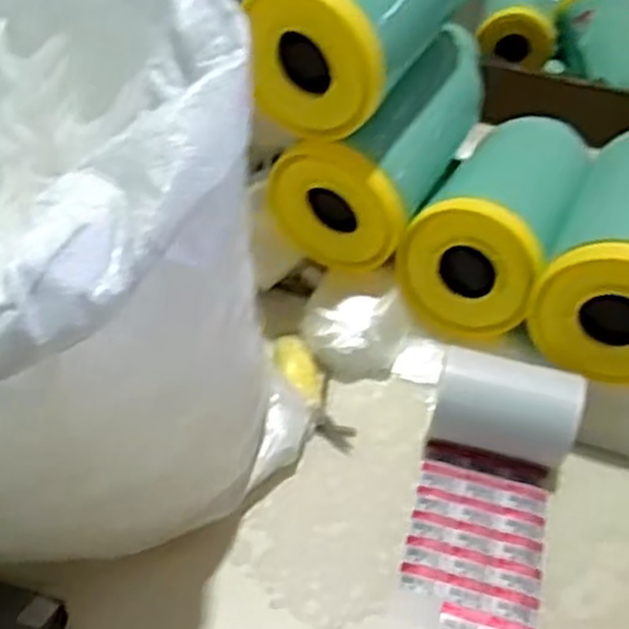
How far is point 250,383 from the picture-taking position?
59.5 cm

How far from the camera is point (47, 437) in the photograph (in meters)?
0.418

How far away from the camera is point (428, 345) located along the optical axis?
793mm

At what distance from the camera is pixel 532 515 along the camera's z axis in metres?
0.681

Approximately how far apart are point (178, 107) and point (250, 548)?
1.147 feet

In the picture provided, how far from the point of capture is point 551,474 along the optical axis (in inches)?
28.44

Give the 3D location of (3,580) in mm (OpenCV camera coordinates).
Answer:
(-215, 184, 555)

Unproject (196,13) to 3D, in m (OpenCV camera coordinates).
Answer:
(-0.058, -0.142, 0.432)

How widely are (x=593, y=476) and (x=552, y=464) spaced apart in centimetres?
5.7

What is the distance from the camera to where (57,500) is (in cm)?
46.3

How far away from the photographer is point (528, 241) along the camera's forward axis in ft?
2.425

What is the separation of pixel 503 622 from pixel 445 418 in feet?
0.611

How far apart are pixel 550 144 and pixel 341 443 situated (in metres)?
0.353

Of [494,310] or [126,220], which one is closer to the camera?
[126,220]

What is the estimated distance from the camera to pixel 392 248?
2.596 feet

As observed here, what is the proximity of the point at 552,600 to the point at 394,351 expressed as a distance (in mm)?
272

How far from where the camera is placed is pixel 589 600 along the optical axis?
625 mm

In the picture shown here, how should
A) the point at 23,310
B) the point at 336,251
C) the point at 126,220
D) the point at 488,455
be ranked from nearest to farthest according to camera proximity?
the point at 23,310 < the point at 126,220 < the point at 488,455 < the point at 336,251

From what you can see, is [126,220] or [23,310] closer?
[23,310]

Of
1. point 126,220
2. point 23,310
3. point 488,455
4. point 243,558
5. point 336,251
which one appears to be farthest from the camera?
point 336,251

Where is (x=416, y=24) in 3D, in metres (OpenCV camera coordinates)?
(0.082, -0.234, 0.754)

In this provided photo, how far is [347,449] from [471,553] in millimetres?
136
